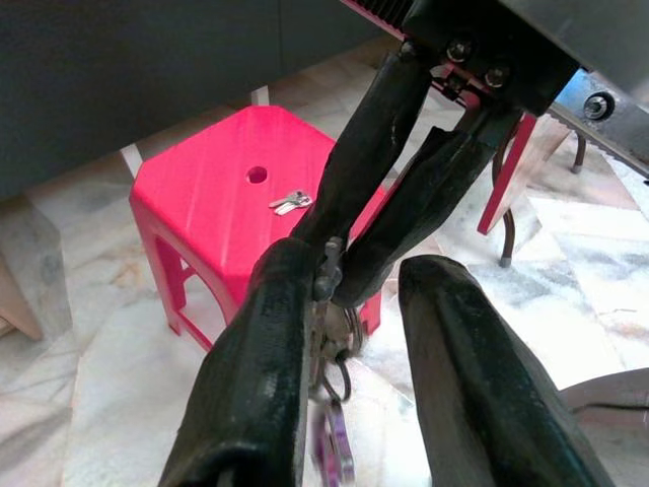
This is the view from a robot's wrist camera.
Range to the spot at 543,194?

It's 114.7 cm away.

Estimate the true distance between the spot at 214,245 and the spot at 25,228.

It comes to 81.5 cm.

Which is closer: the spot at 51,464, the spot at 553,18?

Going with the spot at 553,18.

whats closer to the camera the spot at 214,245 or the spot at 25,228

The spot at 214,245 is closer to the camera.

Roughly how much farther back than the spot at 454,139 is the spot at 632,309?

Close to 83.4 cm.

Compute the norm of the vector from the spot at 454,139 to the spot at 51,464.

About 90.2 cm, straight-line.

